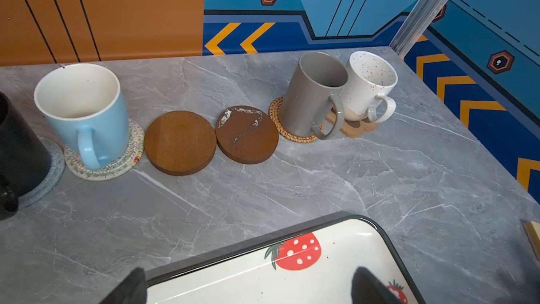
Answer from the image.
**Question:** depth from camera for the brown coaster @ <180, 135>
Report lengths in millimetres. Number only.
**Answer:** 385

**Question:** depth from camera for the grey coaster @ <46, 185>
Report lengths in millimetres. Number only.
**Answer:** 311

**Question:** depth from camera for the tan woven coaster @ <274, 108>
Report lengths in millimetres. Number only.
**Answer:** 468

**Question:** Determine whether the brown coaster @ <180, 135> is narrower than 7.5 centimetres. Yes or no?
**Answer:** No

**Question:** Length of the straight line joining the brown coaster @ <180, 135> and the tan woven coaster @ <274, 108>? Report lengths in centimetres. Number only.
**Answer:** 18.4

